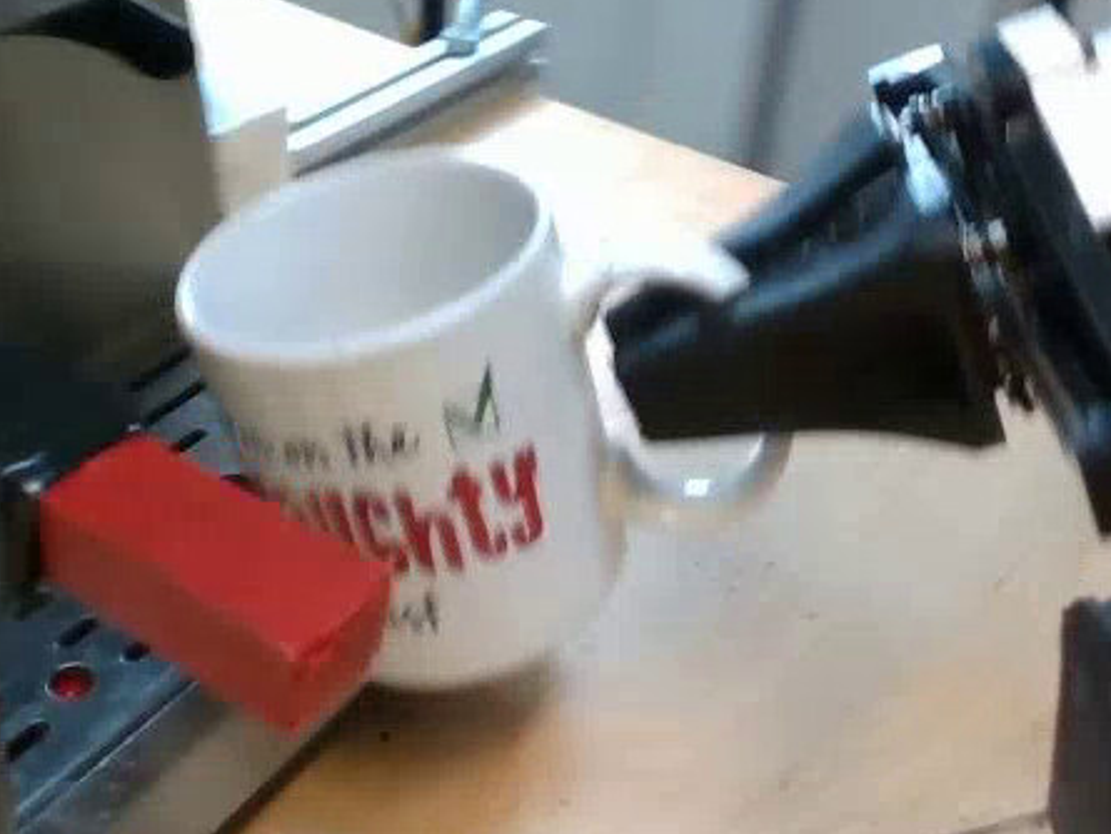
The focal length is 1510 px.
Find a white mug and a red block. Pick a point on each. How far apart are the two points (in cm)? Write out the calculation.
White mug: at (383, 405), depth ~ 29.0 cm
Red block: at (248, 598), depth ~ 19.0 cm
Difference across the image ~ 2.4 cm
Depth difference = 29.0 - 19.0 = 10.0 cm
Distance = sqrt(difference across the image**2 + depth difference**2) = sqrt(2.4**2 + 10.0**2) = 10.3 cm
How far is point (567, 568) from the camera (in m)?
0.341
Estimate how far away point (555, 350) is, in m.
0.307
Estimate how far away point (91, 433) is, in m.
0.210
